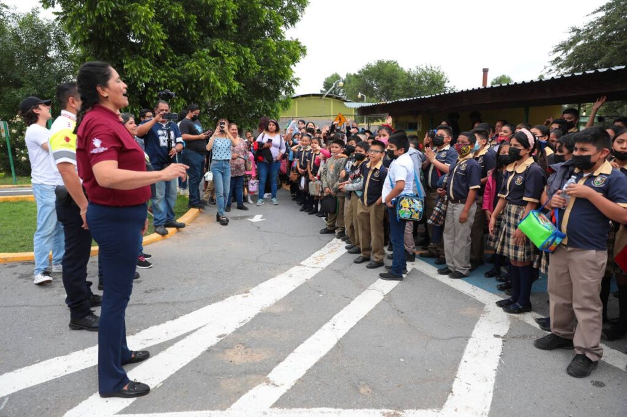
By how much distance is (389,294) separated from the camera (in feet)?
17.1

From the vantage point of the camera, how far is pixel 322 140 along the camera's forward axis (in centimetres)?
1056

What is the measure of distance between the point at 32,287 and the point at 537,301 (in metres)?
5.90

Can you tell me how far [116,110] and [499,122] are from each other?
24.0 ft

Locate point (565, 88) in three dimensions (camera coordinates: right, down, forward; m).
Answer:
(4.44, -2.12, 7.76)

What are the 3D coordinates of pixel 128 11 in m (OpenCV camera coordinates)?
(-5.67, -6.02, 13.46)

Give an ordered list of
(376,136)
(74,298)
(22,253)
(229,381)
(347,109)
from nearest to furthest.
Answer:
(229,381) → (74,298) → (22,253) → (376,136) → (347,109)

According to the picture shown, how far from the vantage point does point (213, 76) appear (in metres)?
14.9

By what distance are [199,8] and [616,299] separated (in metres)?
15.5

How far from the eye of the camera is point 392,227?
5750 millimetres

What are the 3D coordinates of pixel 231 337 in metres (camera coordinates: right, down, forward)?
(-0.76, 1.19, 4.06)

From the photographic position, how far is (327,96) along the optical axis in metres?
38.4

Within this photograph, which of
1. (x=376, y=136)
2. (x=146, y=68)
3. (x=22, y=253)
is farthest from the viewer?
(x=146, y=68)

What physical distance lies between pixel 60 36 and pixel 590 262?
28.6m

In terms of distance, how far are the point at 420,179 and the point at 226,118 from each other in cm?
1358

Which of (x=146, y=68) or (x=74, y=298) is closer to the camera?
(x=74, y=298)

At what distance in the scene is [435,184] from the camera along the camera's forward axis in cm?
689

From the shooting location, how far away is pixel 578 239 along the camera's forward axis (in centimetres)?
357

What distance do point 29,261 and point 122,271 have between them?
4.10 metres

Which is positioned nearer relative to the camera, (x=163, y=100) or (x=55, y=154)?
(x=55, y=154)

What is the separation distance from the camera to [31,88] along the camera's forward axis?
23016mm

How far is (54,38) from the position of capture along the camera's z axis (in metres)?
24.7

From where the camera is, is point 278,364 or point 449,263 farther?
point 449,263
